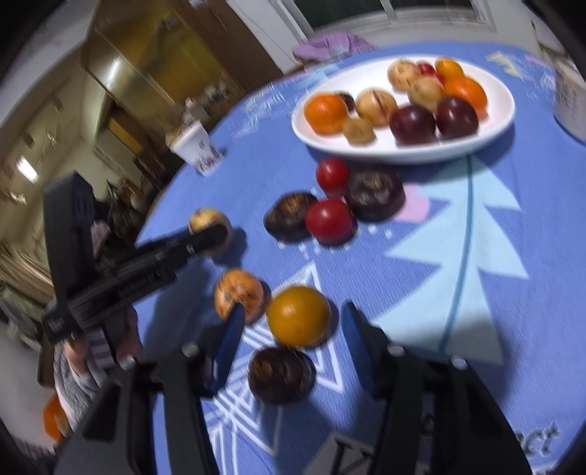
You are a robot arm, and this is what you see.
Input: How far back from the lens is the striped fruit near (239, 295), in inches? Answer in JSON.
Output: {"result_in": 5.9}
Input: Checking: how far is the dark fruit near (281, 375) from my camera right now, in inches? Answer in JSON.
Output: {"result_in": 4.4}
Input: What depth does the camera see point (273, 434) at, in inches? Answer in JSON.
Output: {"result_in": 4.3}
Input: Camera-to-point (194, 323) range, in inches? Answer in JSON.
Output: {"result_in": 7.8}
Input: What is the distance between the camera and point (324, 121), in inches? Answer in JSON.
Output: {"result_in": 8.0}
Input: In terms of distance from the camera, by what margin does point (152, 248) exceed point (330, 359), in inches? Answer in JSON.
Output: {"result_in": 2.8}
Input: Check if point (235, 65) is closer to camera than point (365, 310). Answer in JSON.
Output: {"result": false}
